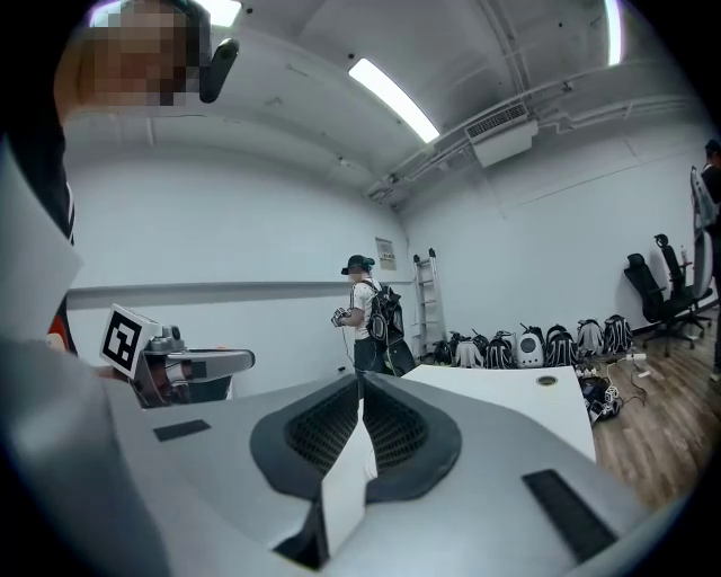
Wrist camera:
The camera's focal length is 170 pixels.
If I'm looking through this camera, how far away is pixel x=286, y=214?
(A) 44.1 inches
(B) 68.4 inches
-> B
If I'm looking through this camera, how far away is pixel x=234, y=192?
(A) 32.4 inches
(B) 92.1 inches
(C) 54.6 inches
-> C
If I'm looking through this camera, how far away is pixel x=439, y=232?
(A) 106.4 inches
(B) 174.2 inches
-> A
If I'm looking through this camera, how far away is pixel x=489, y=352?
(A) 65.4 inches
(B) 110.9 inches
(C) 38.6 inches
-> A
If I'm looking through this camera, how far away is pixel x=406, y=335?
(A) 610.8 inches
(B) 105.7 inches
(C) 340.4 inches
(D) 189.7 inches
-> B
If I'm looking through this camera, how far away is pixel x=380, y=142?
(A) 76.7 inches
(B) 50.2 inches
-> A
